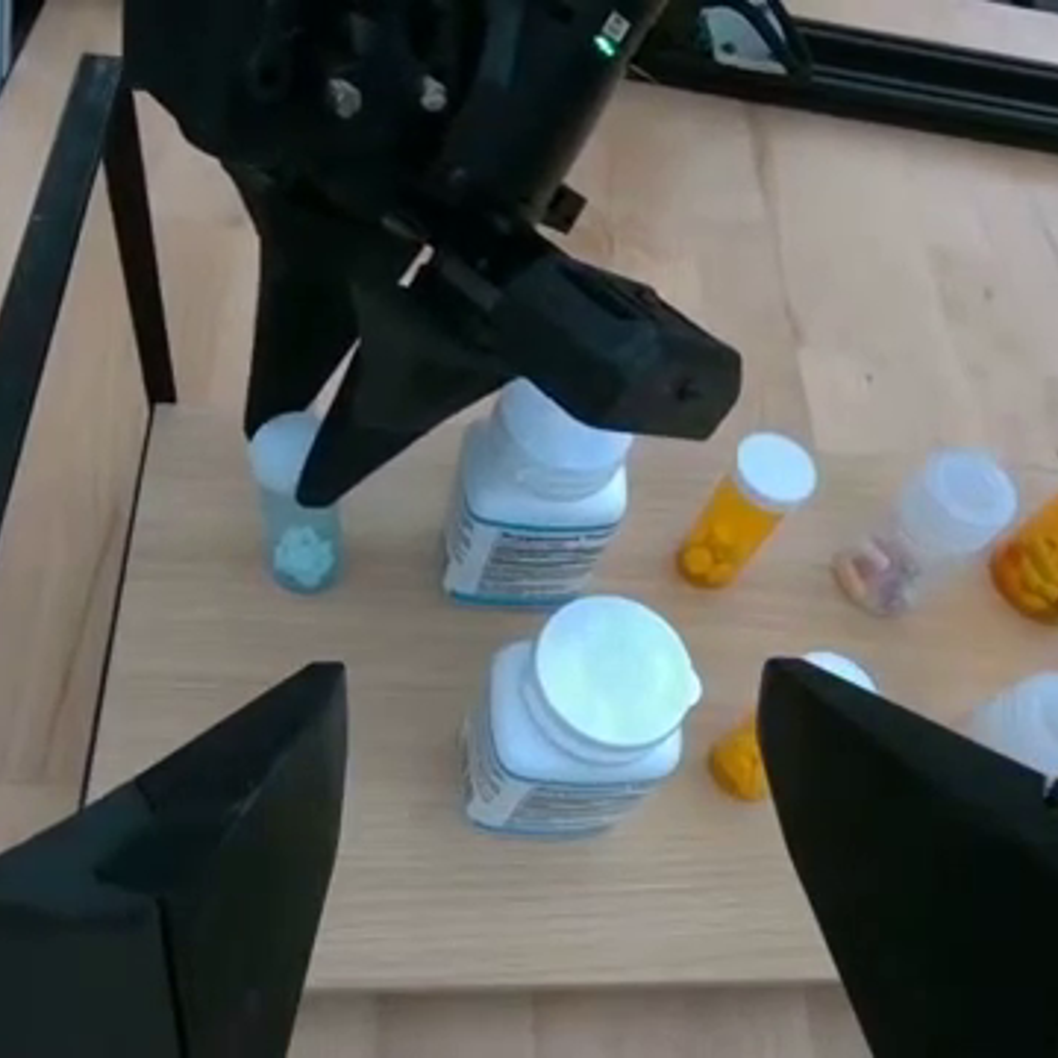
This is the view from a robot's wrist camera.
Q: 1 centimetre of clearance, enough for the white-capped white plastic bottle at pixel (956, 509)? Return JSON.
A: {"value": false}
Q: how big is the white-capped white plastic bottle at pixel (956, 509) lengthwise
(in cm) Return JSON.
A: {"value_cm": 6.9}
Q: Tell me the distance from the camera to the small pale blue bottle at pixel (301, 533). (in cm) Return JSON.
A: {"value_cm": 29.3}
